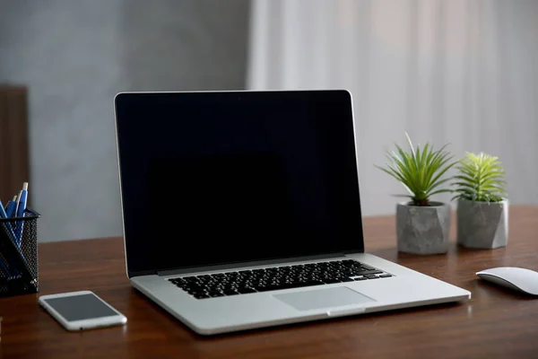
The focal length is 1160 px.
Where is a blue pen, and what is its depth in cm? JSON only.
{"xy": [21, 213], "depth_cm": 143.3}
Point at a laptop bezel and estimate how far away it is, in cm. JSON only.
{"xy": [230, 265], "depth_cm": 150.3}
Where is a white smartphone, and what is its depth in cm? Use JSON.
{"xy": [81, 310], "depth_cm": 131.8}
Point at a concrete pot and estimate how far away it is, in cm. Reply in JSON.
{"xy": [423, 228], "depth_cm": 163.7}
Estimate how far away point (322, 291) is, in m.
1.381
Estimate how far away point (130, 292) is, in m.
1.430
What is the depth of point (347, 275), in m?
1.451
